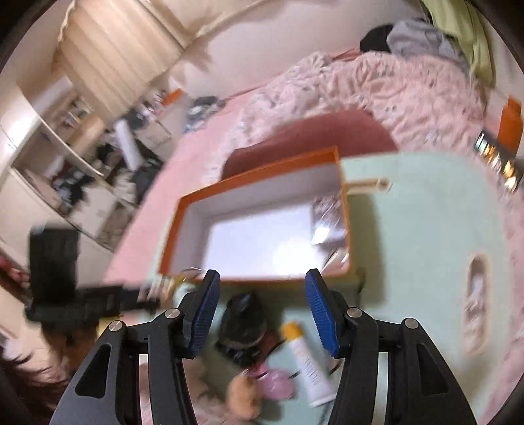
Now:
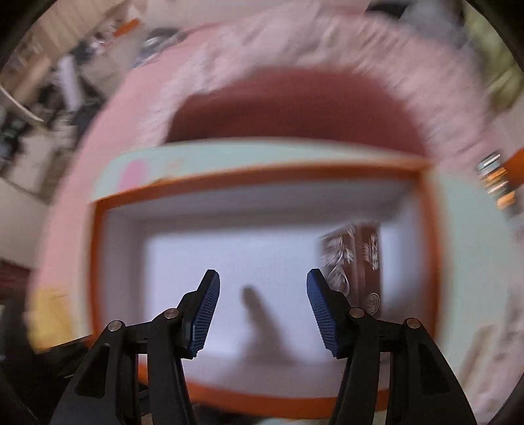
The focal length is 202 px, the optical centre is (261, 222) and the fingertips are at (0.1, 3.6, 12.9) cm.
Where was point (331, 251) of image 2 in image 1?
[320, 218]
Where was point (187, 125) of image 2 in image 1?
[232, 168]
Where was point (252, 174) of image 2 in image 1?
[270, 168]
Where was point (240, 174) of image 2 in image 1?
[263, 169]
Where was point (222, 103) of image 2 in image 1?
[259, 149]
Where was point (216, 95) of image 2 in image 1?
[256, 145]
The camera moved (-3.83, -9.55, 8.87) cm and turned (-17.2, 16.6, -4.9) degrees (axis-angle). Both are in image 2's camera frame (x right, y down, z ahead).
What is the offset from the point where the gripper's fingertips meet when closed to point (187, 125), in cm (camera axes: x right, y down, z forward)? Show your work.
In image 1: (232, 168)
Lens distortion: too large to triangulate
Estimated depth: about 18.3 cm
Right of the camera: about -7.8 cm
Down from the camera: about -10.1 cm
From the fingertips = (right, down, depth) - fingertips = (-7.8, -10.1, 18.3) - (0.1, 3.6, 12.9) = (-7.9, -13.7, 5.4) cm
Between the fingers? no
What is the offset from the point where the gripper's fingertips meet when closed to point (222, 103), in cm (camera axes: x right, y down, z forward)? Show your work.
In image 1: (259, 149)
Lens distortion: too large to triangulate
Estimated depth: about 17.2 cm
Right of the camera: about -3.9 cm
Down from the camera: about -11.7 cm
From the fingertips = (right, down, depth) - fingertips = (-3.9, -11.7, 17.2) - (0.1, 3.6, 12.9) = (-4.0, -15.3, 4.3) cm
Between the fingers? no
